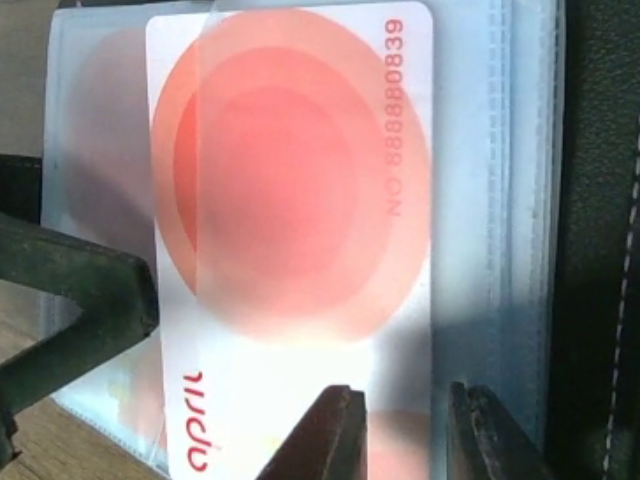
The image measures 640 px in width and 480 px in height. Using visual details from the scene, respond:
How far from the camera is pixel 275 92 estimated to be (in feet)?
0.34

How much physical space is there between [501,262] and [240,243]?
0.05 m

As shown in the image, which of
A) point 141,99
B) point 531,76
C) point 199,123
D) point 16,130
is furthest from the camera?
point 16,130

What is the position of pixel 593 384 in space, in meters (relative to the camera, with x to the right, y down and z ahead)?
(0.034, 0.018, 0.084)

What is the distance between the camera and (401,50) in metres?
0.09

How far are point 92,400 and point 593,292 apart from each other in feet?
0.40

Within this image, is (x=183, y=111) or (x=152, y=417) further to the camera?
(x=152, y=417)

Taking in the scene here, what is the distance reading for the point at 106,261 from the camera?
5.35 inches

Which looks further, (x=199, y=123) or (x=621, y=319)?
(x=199, y=123)

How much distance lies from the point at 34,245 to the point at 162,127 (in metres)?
0.04

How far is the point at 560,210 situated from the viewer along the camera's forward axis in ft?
0.28

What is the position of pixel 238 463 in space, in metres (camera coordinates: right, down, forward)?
(-0.014, 0.038, 0.124)

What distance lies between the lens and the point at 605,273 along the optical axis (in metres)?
0.08

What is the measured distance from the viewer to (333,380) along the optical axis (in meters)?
0.11

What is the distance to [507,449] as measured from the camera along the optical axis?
0.07 m

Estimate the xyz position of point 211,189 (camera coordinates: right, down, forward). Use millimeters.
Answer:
(-18, -9, 115)

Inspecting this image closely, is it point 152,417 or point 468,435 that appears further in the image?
point 152,417

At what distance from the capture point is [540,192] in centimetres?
8.1

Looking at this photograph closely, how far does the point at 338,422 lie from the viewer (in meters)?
0.08

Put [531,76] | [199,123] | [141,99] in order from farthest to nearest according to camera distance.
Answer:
[141,99] → [199,123] → [531,76]

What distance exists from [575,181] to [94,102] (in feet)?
0.37
